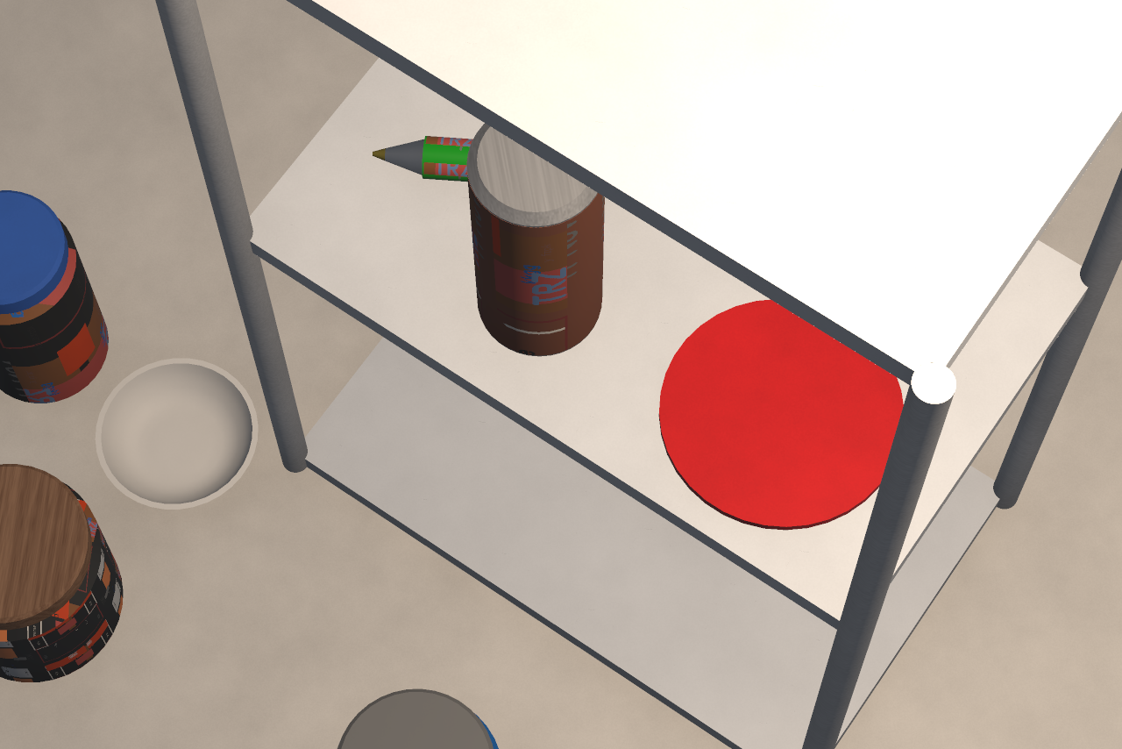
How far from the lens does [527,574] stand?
55.19 inches

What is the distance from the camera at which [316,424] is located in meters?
1.434

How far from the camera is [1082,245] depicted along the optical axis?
1485 millimetres

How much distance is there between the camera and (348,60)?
5.021 ft

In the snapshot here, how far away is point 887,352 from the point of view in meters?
0.876

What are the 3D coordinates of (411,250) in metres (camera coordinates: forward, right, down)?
(1.181, -0.064, -0.053)

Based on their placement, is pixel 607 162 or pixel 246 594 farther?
pixel 246 594

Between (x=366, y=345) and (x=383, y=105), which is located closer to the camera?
(x=383, y=105)

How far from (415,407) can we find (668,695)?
0.203 m

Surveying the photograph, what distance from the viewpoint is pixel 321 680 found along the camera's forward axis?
4.571ft

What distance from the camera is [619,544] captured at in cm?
140.8

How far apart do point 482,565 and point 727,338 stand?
0.290 m

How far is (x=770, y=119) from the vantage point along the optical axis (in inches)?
35.76

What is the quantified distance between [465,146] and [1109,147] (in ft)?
1.556

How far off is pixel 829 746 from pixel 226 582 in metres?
0.340

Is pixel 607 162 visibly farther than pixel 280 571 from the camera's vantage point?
No

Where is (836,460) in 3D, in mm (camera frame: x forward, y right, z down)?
(1139, 114, 35)
